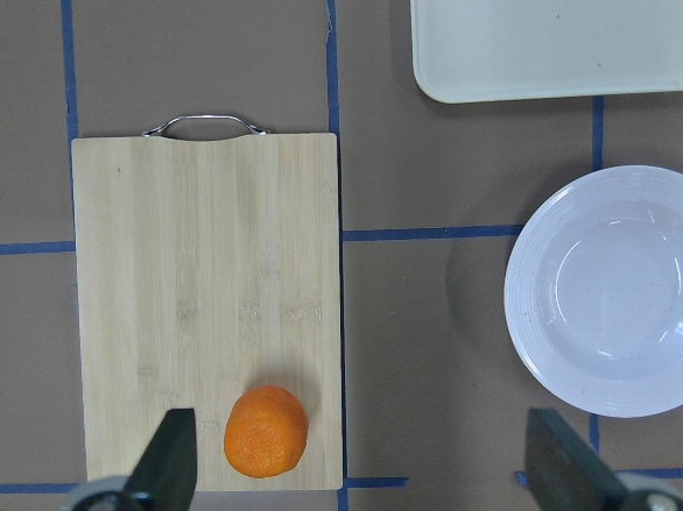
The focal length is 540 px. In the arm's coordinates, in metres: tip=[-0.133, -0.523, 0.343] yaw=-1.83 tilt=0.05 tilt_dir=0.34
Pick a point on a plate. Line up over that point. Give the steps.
Plate: pixel (593, 284)
Where the gripper would land: (336, 270)
Offset right in the picture ≈ 0.240 m
Offset up in the picture ≈ -0.015 m
Picture right, in the arm's axes = (cos(yaw), sin(yaw)) = (cos(-1.83), sin(-1.83)) = (-0.256, -0.967)
Picture up, in the arm's axes = (-sin(yaw), cos(yaw)) = (0.967, -0.256)
Move = offset right × picture right + offset up × picture up = 0.240 × (-0.256, -0.967) + (-0.015) × (0.967, -0.256) = (-0.076, -0.228) m
New position = tip + move = (-0.133, -0.523) + (-0.076, -0.228) = (-0.209, -0.751) m
Length of the move = √((-0.076)² + (-0.228)²) = 0.240 m
Already lined up (within 0.02 m)? 0.240 ≥ 0.02, so no
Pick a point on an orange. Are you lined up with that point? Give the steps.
Orange: pixel (267, 424)
Where the gripper would land: (336, 270)
Offset right in the picture ≈ -0.059 m
Offset up in the picture ≈ -0.120 m
Picture right, in the arm's axes = (cos(yaw), sin(yaw)) = (cos(-1.83), sin(-1.83)) = (-0.256, -0.967)
Picture up, in the arm's axes = (-sin(yaw), cos(yaw)) = (0.967, -0.256)
Move = offset right × picture right + offset up × picture up = -0.059 × (-0.256, -0.967) + (-0.120) × (0.967, -0.256) = (-0.101, 0.088) m
New position = tip + move = (-0.133, -0.523) + (-0.101, 0.088) = (-0.234, -0.435) m
Length of the move = √((-0.101)² + 0.088²) = 0.134 m
Lined up (within 0.02 m)? 0.134 ≥ 0.02, so no
